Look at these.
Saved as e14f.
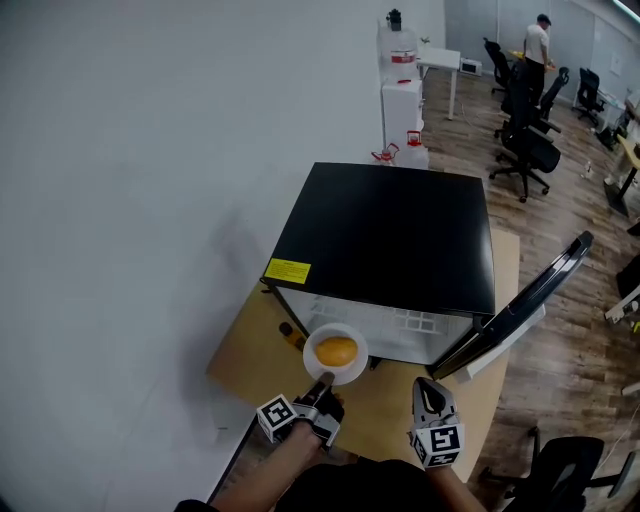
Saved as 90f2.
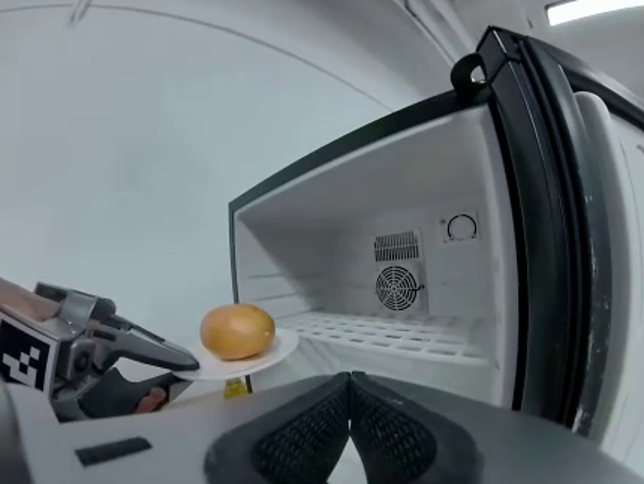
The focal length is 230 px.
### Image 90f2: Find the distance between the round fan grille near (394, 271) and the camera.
0.395 m

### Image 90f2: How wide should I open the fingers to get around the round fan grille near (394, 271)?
0.083 m

